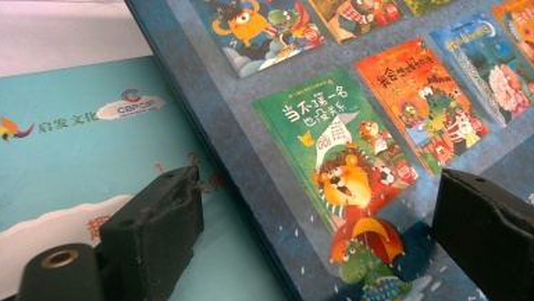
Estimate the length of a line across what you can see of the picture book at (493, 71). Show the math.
Physical size ≈ 5.7 cm
Edge pixels: (456, 21), (524, 111)
Size in pixels = √((524 − 456)² + (111 − 21)²) = 113 px
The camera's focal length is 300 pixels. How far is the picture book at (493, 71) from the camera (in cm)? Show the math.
Distance from the camera = focal length × physical size / size in pixels = 300 × 5.7 / 113 = 15.1 cm
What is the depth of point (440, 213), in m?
0.09
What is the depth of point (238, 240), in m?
0.13
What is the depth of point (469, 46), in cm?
15.4
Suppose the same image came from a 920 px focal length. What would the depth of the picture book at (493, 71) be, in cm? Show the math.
Distance from the camera = focal length × physical size / size in pixels = 920 × 5.7 / 113 = 46.4 cm
